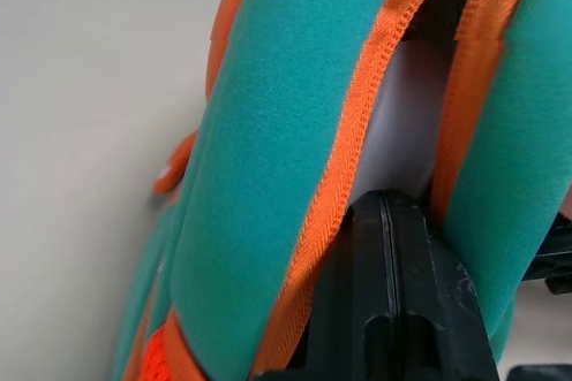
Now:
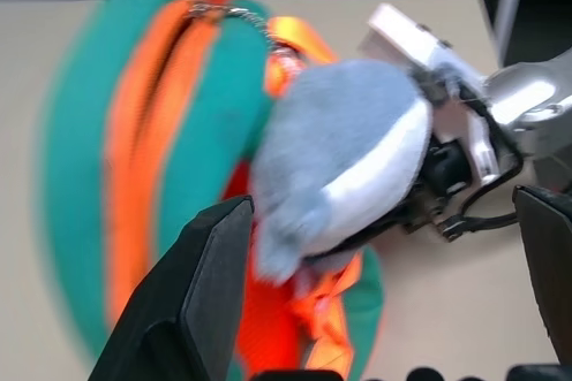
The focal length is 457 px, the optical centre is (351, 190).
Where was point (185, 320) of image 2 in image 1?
on the gripper
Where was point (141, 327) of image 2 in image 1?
on the gripper
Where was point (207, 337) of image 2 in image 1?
on the gripper
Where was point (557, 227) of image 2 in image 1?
on the gripper
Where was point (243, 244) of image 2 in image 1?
on the gripper
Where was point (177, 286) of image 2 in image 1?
on the gripper
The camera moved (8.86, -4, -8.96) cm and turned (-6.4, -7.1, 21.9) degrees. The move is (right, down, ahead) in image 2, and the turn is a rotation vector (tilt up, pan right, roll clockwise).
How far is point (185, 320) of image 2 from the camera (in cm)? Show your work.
In image 1: it moves with the camera, so can't triangulate
Estimated depth ≈ 7.9 cm
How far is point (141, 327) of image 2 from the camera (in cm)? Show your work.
In image 1: it moves with the camera, so can't triangulate
Estimated depth ≈ 7.7 cm
